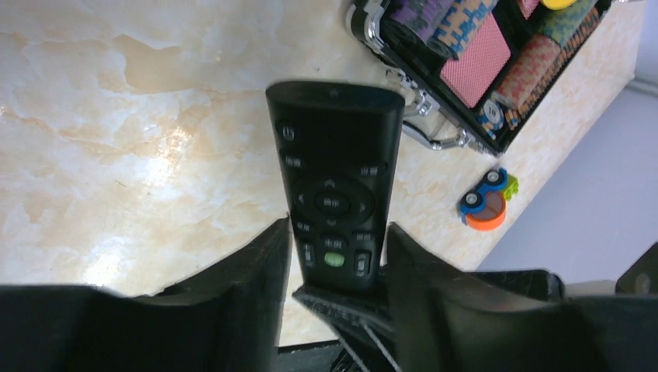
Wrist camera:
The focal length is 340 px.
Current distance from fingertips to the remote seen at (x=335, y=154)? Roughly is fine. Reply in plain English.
Something like 5 cm.

